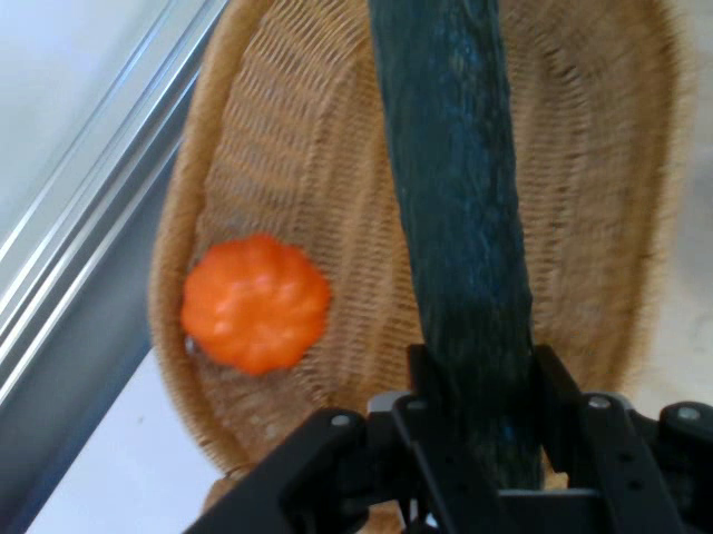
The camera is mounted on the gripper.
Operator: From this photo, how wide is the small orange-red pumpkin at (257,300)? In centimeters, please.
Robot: 7.9 cm
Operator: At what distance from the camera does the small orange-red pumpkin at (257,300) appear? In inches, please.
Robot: 14.5 in
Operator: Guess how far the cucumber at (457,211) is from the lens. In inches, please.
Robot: 6.1 in
